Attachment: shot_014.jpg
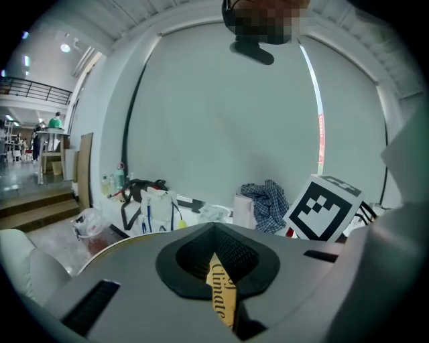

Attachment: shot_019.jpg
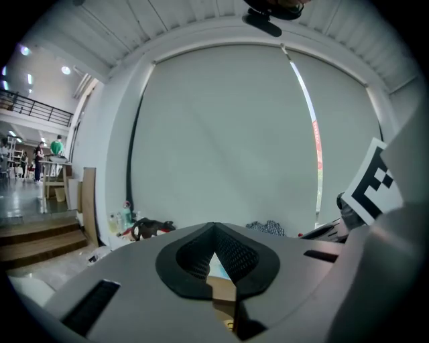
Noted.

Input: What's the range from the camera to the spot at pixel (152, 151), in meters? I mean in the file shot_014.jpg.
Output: 0.784 meters.
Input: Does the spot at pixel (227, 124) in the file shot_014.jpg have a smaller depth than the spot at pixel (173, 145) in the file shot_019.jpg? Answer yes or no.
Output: Yes.
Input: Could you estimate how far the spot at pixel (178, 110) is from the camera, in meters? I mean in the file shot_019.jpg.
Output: 0.800 meters.
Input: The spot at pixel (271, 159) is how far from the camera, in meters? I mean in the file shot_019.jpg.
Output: 0.607 meters.
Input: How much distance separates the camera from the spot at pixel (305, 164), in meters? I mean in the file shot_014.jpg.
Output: 0.507 meters.
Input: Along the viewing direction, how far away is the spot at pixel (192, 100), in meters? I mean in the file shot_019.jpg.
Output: 0.772 meters.
